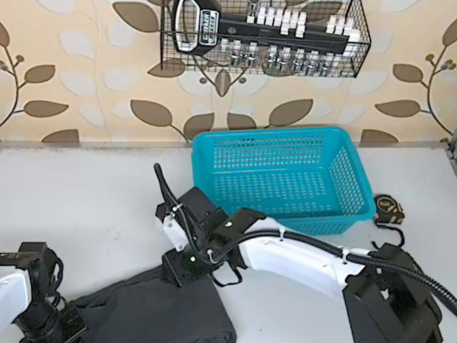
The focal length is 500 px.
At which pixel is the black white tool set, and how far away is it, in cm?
(199, 26), 86.6 cm
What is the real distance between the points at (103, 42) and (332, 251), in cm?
68.2
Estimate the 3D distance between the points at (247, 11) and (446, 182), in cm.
67.1
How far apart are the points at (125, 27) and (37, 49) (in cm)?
19.8
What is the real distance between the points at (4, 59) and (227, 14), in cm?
51.7
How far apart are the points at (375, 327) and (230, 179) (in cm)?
66.5
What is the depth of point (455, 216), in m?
1.102
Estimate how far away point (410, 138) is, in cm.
124.8
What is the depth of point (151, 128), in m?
1.219
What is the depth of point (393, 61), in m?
1.080
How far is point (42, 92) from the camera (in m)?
1.140
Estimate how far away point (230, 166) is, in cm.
116.8
